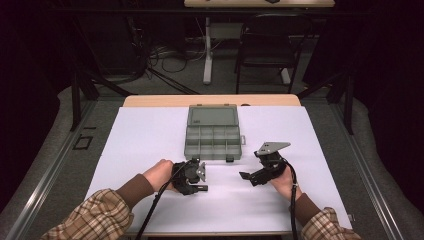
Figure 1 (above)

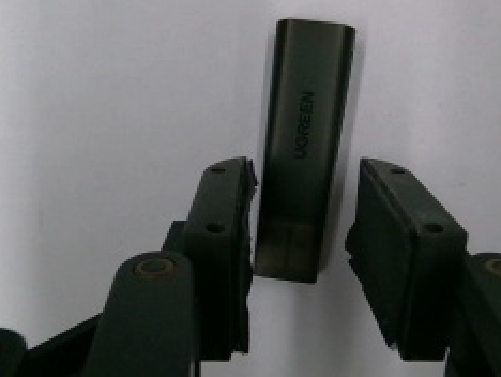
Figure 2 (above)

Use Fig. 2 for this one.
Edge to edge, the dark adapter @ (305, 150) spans 17 mm.
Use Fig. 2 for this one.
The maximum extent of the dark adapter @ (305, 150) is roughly 59 mm.
